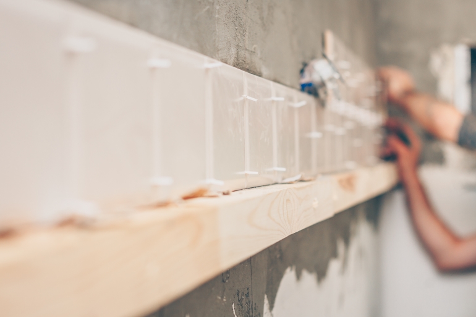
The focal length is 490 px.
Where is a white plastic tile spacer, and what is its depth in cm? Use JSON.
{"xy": [80, 44], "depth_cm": 31.7}
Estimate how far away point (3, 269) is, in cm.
28.9
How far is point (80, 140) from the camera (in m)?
0.319
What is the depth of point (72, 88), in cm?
31.7
